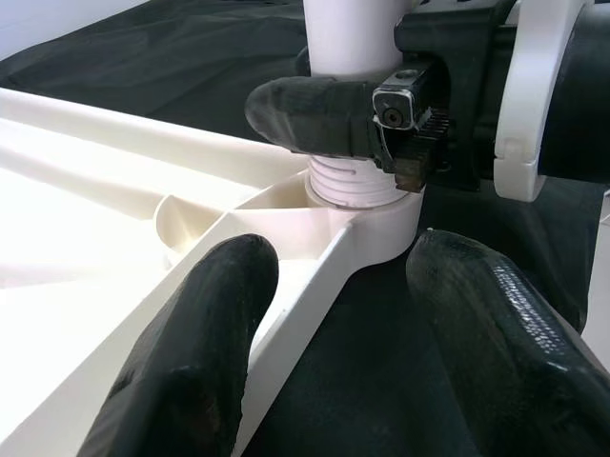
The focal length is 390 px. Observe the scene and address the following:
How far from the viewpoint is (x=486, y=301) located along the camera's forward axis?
0.067 metres

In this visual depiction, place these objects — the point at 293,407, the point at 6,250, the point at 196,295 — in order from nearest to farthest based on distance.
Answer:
1. the point at 196,295
2. the point at 293,407
3. the point at 6,250

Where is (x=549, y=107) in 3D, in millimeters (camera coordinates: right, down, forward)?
(61, -31, 98)

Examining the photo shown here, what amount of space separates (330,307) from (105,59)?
1.383 ft

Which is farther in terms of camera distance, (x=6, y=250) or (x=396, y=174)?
(x=6, y=250)

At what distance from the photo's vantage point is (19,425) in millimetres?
96

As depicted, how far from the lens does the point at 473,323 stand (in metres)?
0.069

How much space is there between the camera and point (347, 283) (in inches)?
6.91

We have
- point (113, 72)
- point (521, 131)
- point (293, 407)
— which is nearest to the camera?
point (521, 131)

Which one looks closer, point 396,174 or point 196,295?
point 196,295

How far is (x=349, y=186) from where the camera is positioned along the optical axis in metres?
0.155

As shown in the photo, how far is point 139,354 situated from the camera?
0.201 ft

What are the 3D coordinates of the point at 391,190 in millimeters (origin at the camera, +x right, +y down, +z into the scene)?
(33, -16, 158)

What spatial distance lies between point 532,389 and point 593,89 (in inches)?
3.02

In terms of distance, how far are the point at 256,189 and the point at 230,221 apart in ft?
0.146

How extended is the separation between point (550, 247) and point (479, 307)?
138 mm

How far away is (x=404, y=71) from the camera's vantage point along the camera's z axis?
0.361 feet

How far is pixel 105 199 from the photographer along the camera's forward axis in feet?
0.709

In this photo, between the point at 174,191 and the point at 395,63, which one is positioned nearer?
the point at 395,63

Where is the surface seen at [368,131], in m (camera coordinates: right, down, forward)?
(0.018, -0.030, 0.119)

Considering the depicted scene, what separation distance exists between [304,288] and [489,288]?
0.081 metres

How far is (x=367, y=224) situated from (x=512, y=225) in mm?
79

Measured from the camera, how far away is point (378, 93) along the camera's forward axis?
0.344ft
